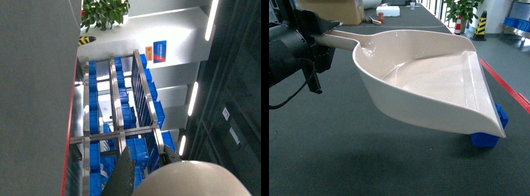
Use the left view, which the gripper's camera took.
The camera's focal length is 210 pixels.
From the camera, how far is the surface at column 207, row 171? ~7.9 centimetres.
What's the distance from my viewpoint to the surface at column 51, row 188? ~48.4 centimetres.
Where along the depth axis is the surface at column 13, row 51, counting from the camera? ~42.1 centimetres.
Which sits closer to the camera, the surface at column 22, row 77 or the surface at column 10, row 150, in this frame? The surface at column 10, row 150.
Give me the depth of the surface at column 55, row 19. ~78.3 centimetres.
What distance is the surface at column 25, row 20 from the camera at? ~51.1 centimetres.
